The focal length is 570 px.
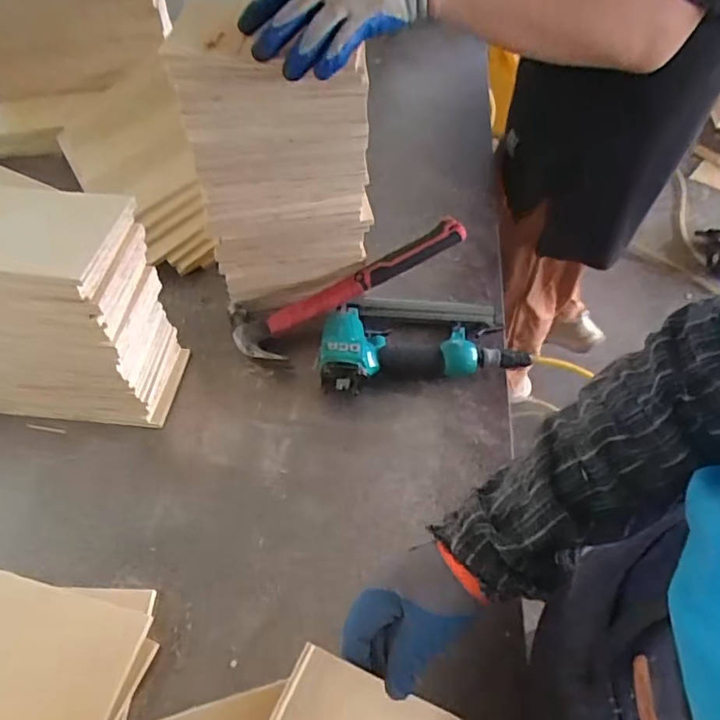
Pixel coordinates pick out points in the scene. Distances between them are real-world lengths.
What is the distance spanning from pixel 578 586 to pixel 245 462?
375mm

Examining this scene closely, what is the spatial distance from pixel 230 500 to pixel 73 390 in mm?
221

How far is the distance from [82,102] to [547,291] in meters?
0.953

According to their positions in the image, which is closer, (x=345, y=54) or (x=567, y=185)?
(x=345, y=54)

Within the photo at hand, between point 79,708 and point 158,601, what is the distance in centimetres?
10.6

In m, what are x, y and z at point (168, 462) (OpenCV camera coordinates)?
(-0.223, 0.120, 0.667)

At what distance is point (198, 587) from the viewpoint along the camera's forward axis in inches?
22.93

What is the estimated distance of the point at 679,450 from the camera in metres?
0.393

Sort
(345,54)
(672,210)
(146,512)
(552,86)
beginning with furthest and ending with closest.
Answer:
(672,210), (552,86), (146,512), (345,54)

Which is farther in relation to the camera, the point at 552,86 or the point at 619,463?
the point at 552,86

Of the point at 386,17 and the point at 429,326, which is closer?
the point at 386,17

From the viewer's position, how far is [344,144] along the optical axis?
0.620 metres

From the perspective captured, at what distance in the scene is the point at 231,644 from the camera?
0.561m

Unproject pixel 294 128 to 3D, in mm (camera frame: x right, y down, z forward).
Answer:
(-67, -239, 590)

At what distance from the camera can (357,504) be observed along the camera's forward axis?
0.635 metres

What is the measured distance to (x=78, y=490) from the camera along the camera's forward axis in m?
0.659

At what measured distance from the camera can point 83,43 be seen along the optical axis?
109.6 centimetres

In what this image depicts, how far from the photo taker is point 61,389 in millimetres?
656

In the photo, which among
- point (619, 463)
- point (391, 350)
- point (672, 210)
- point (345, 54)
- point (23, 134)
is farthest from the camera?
point (672, 210)

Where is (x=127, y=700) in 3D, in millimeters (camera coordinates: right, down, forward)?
(-212, 311, 521)

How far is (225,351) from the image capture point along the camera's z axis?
75.6 cm

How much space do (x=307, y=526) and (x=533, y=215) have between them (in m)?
0.695

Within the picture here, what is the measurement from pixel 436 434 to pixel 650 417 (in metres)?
0.314
